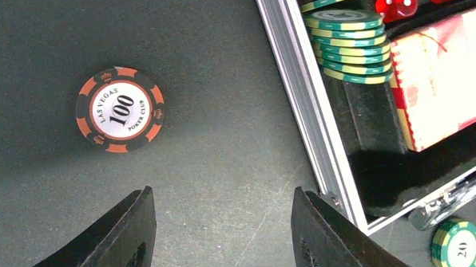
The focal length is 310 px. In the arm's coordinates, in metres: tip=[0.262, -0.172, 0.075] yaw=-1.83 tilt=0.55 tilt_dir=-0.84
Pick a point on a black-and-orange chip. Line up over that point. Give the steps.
Black-and-orange chip: at (120, 109)
Going straight down, the gripper lands at: (181, 164)
Error right in the picture ≈ -0.030 m
Error up in the picture ≈ 0.028 m
Picture right, in the arm's axes = (cos(yaw), sin(yaw)) = (cos(-1.83), sin(-1.83)) = (-0.256, -0.967)
Picture up, in the arm's axes = (-sin(yaw), cos(yaw)) = (0.967, -0.256)
Move = error right × picture right + error up × picture up = -0.030 × (-0.256, -0.967) + 0.028 × (0.967, -0.256) = (0.035, 0.022) m
Goal = tip + move = (0.262, -0.172) + (0.035, 0.022) = (0.297, -0.150) m
Length of the move = √(0.035² + 0.022²) = 0.041 m
Already lined up (within 0.02 m)? 0.041 ≥ 0.02, so no
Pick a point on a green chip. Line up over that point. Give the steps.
Green chip: at (454, 249)
Going straight down, the gripper lands at: (181, 164)
Error right in the picture ≈ 0.185 m
Error up in the picture ≈ -0.068 m
Picture right, in the arm's axes = (cos(yaw), sin(yaw)) = (cos(-1.83), sin(-1.83)) = (-0.256, -0.967)
Picture up, in the arm's axes = (-sin(yaw), cos(yaw)) = (0.967, -0.256)
Move = error right × picture right + error up × picture up = 0.185 × (-0.256, -0.967) + (-0.068) × (0.967, -0.256) = (-0.113, -0.161) m
Goal = tip + move = (0.262, -0.172) + (-0.113, -0.161) = (0.149, -0.333) m
Length of the move = √((-0.113)² + (-0.161)²) = 0.197 m
Already lined up (within 0.02 m)? 0.197 ≥ 0.02, so no
